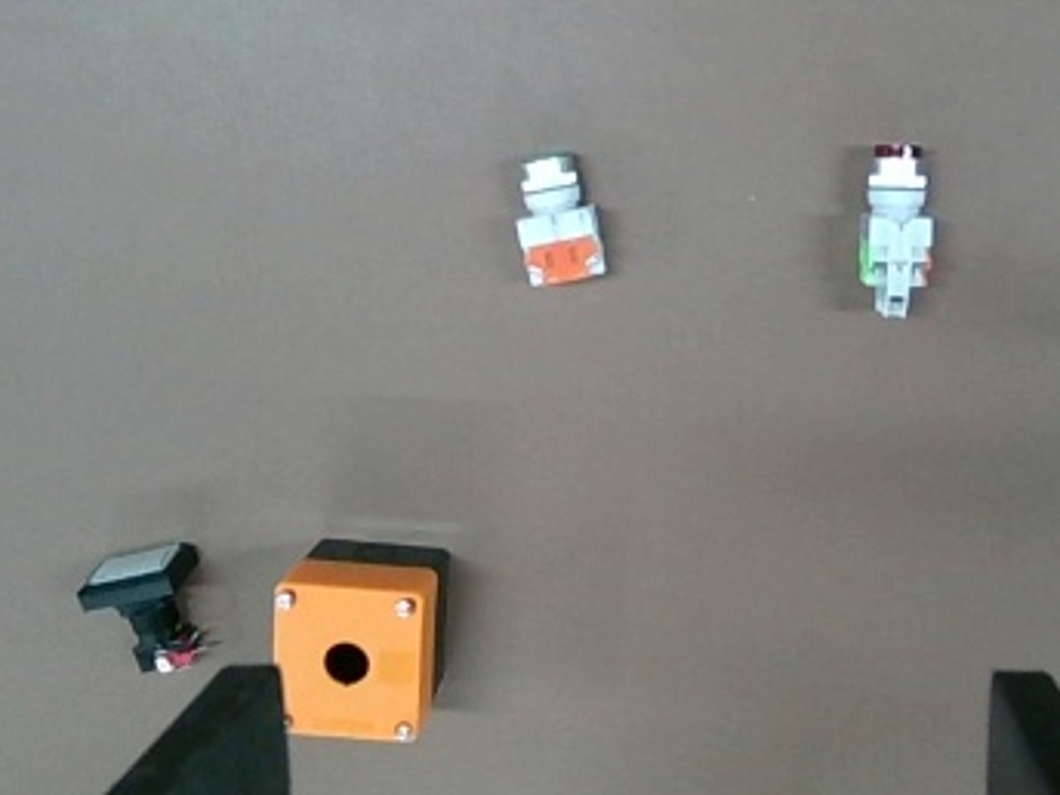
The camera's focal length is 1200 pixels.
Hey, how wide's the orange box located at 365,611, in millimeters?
Around 79 millimeters.

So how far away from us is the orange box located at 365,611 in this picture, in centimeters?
Around 57.3 centimeters.

